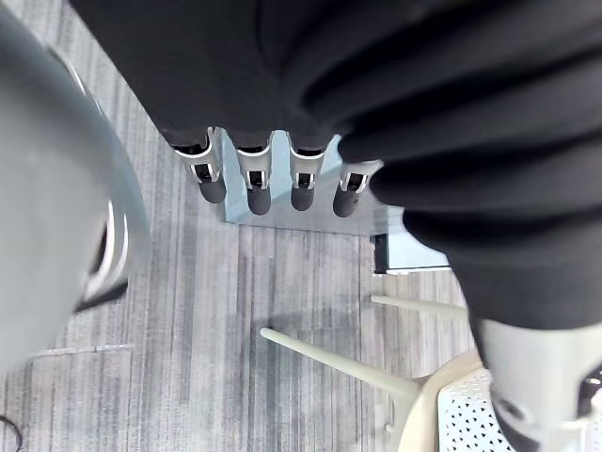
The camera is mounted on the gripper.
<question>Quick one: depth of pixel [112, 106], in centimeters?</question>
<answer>51.6 centimeters, roughly.</answer>
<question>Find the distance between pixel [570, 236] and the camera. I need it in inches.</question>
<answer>Somewhere near 2.4 inches.</answer>
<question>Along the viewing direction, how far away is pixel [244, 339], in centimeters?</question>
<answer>It's about 62.3 centimeters away.</answer>
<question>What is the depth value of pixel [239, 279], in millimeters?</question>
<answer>Depth: 625 millimeters.</answer>
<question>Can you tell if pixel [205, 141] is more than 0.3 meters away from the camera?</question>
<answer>Nope.</answer>
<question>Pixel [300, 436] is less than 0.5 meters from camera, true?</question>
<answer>Nope.</answer>
